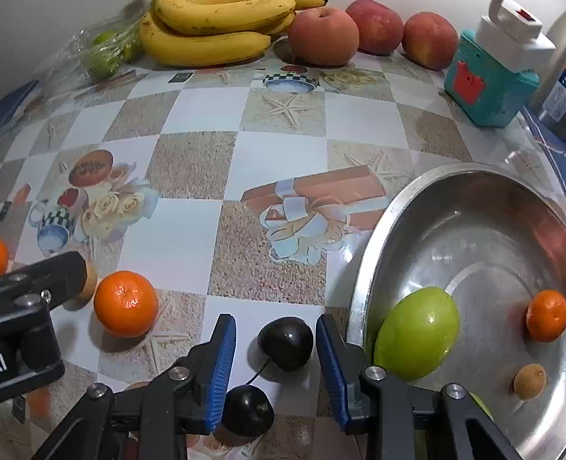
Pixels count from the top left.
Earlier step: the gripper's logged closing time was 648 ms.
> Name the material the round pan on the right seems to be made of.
Shiny metal
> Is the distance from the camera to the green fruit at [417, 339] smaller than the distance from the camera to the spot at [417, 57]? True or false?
True.
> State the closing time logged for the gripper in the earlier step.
648 ms
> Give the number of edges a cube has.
12 edges
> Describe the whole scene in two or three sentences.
A black gripper reaches over a table covered with a checkered, printed cloth, with its fingers on either side of a small, dark round object. A round metal pan holding green and orange items sits on the right. Bananas, reddish round fruits and a teal and white container are at the back.
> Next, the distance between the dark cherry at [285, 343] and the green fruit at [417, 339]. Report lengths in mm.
61
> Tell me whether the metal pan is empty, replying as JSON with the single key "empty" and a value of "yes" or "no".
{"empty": "no"}
